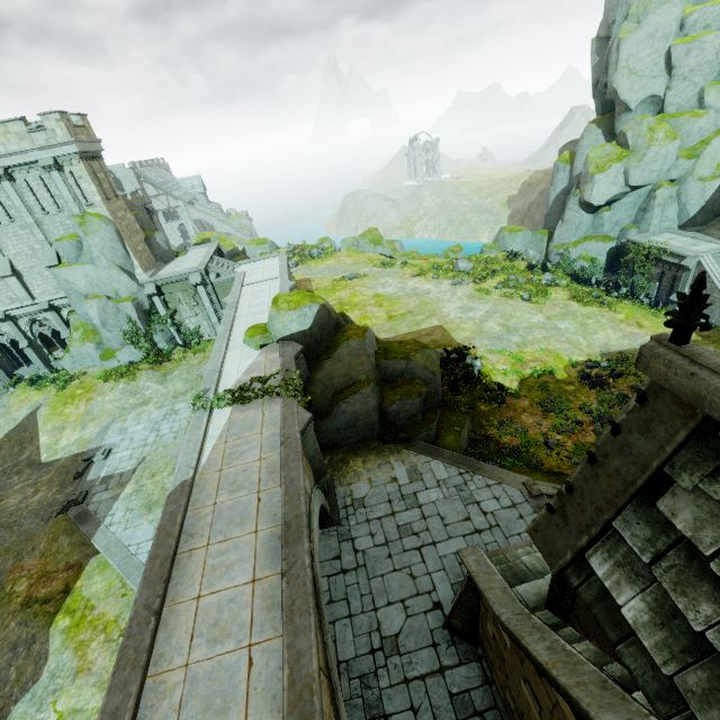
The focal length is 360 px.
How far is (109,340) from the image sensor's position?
27.0 metres

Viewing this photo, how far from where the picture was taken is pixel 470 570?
8.31 m

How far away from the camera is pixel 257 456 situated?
11945mm

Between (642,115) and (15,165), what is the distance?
44.6 m

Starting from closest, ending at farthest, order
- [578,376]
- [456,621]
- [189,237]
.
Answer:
[456,621] → [578,376] → [189,237]

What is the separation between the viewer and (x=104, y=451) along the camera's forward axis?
20.7 m

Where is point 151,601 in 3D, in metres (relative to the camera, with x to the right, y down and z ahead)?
(-4.82, 5.58, 8.32)

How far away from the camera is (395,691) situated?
33.1ft

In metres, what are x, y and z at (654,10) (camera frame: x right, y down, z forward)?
(20.58, -24.44, 25.19)

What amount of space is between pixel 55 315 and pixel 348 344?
25257mm

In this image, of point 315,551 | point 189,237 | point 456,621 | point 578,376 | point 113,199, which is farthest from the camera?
point 189,237

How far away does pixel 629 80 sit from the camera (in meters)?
27.0

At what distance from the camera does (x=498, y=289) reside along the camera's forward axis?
96.8 ft

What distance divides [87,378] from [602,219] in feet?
140

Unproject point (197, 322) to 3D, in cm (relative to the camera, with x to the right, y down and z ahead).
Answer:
(-1359, -315, 3009)

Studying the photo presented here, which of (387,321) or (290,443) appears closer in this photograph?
(290,443)

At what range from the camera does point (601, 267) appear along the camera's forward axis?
30781mm

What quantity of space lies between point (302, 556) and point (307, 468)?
432cm

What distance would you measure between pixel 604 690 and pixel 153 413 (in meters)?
25.3

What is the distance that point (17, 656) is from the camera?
13836 mm

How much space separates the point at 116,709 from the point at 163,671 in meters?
0.84

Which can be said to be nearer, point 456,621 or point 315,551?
point 315,551

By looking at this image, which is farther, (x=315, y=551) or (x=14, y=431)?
(x=14, y=431)
